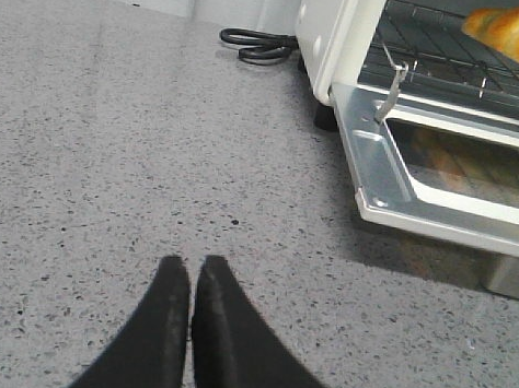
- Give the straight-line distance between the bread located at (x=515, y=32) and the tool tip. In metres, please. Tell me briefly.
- From the end effector fingertips to the bread located at (x=515, y=32) it is 0.366 metres.
